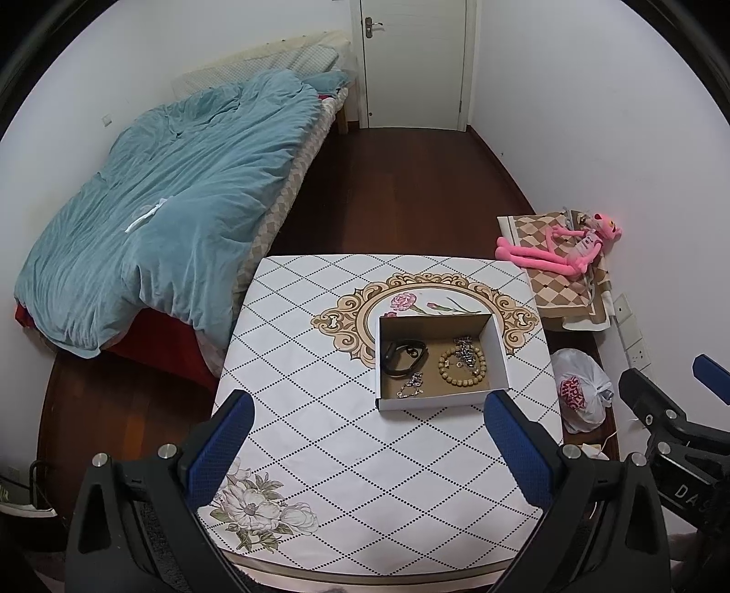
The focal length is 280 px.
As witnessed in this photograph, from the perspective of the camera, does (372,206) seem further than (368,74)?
No

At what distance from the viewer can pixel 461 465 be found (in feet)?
1.086

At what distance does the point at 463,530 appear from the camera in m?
0.276

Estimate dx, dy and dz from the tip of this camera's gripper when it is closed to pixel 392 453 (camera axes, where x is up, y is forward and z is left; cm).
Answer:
(-16.3, 21.8, -3.5)

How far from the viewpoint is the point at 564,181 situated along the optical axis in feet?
2.924

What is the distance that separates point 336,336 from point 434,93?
2.267 metres

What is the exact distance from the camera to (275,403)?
15.57 inches

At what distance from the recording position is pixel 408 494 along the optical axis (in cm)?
31.5

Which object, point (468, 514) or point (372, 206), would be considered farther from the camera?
point (372, 206)

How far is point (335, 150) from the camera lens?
1787 millimetres

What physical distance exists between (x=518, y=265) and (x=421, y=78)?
184.4 centimetres

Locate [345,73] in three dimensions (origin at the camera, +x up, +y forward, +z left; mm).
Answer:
(1664, 1444, 157)

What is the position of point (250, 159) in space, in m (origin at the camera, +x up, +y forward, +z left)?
(0.395, 0.613, 0.308)

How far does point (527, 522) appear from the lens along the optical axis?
0.265 m

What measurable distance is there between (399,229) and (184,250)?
100.9 cm

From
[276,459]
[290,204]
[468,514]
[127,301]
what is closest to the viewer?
[468,514]

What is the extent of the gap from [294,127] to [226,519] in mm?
1056

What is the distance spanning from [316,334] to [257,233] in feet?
1.051

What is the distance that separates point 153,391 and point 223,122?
130.0 centimetres

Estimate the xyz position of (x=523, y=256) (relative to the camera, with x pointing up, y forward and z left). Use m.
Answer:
(0.183, 0.833, -0.529)

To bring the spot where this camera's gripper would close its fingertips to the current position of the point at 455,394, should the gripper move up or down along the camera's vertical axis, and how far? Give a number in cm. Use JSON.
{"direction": "down", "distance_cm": 7.1}

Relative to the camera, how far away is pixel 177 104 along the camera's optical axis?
3.890 ft

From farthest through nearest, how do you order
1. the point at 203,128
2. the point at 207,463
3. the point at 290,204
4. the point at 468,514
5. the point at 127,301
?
the point at 203,128, the point at 290,204, the point at 127,301, the point at 468,514, the point at 207,463

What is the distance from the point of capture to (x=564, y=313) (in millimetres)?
709

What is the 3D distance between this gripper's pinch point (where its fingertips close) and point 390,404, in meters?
0.236

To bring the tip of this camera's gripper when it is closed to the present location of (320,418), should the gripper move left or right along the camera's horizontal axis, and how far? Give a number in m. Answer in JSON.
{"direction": "left", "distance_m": 0.069}

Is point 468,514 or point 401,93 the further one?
point 401,93
